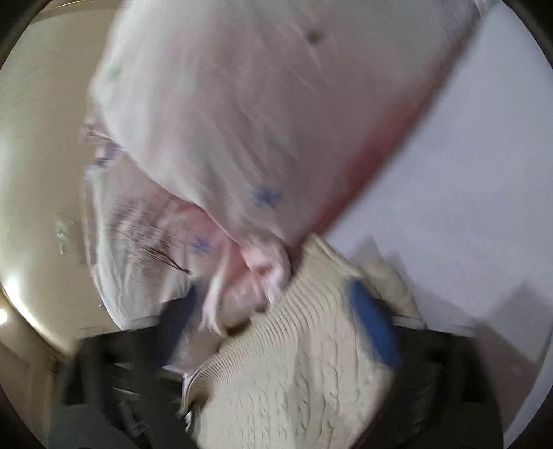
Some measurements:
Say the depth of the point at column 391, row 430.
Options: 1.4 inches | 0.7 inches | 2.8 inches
1.4 inches
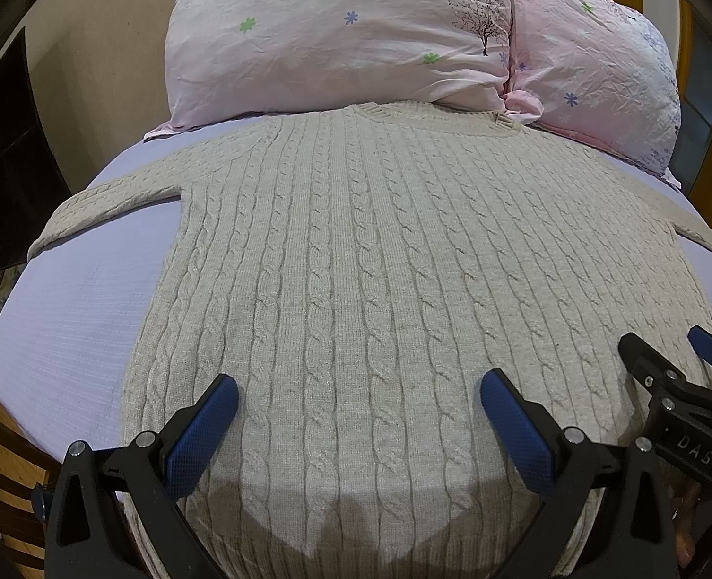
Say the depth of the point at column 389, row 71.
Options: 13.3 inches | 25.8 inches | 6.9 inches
13.3 inches
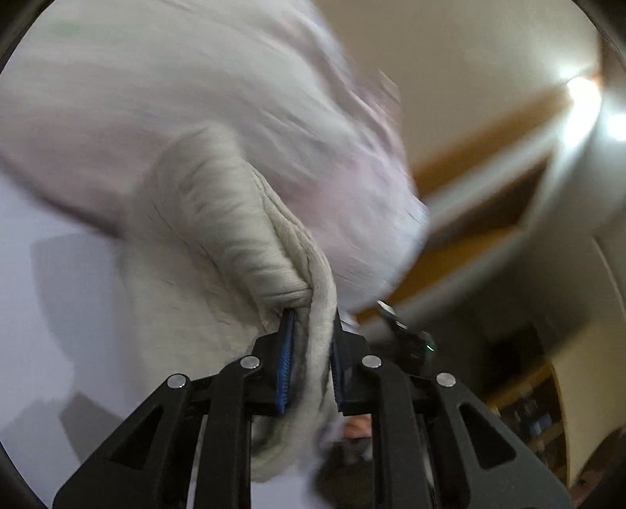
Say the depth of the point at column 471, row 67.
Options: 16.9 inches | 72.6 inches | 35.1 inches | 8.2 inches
16.9 inches
